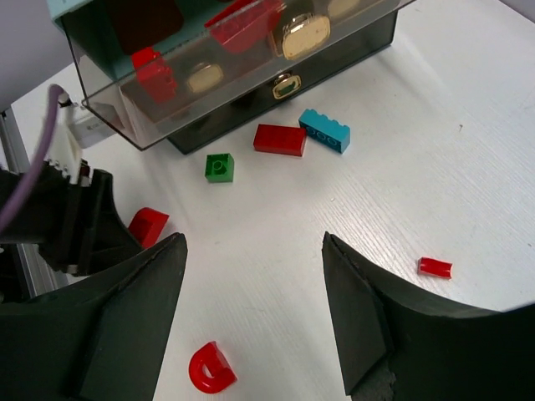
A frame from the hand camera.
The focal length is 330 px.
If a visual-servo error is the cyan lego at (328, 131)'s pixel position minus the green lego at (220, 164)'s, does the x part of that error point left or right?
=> right
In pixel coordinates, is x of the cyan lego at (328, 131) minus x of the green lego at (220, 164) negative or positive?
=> positive
